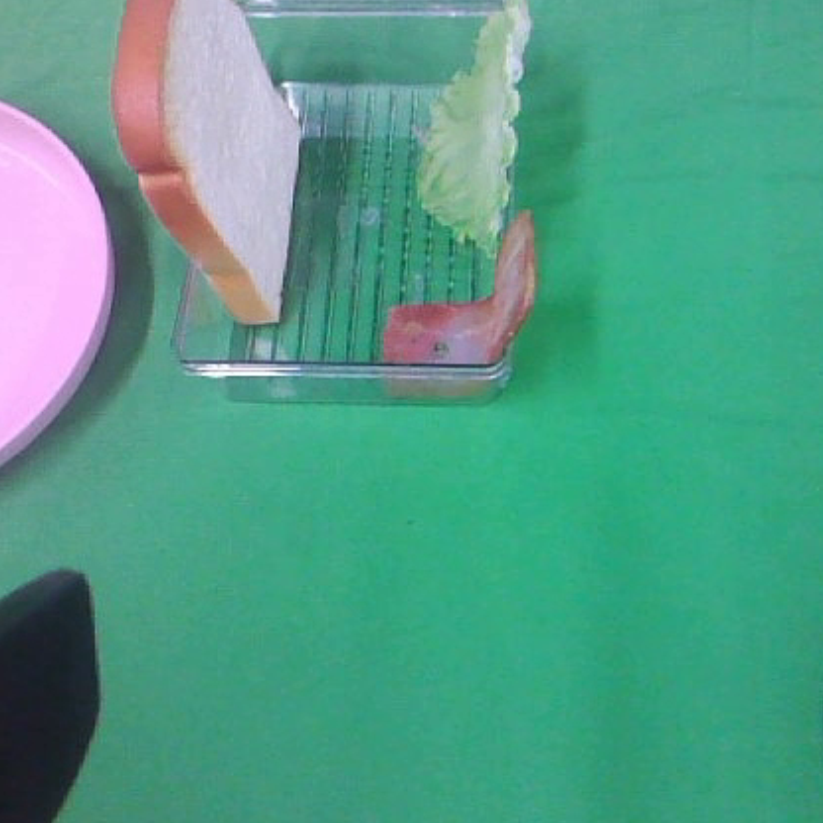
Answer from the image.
In the photo, the green cloth seen at (x=499, y=649) appears, relative to the bread, more to the right.
Carrying the bacon to the bread means a horizontal move to the left in the frame.
Considering only the image's vertical axis, the way the green cloth seen at (x=499, y=649) lies from the bacon is down.
